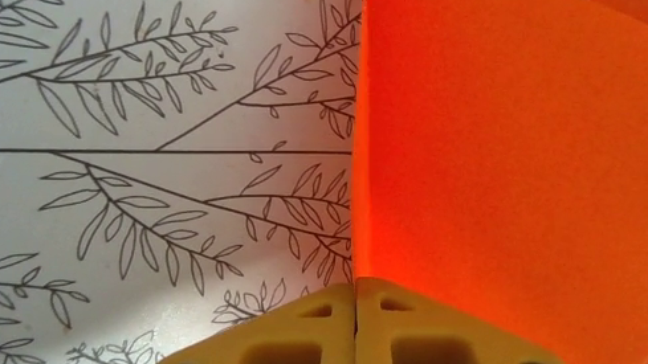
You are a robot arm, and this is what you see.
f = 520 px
What planar move lines the claw up with the orange wing at pixel <523, 167>, no forward motion in cm? Reply in plain English.
=> Before approaching the orange wing at pixel <523, 167>, the arm must first move 3.3 centimetres to the right and 1.8 centimetres up.
Depth of the orange wing at pixel <523, 167> from the viewer in cm? Reply in plain English.
=> The z-distance from the camera to the orange wing at pixel <523, 167> is 10.2 centimetres.
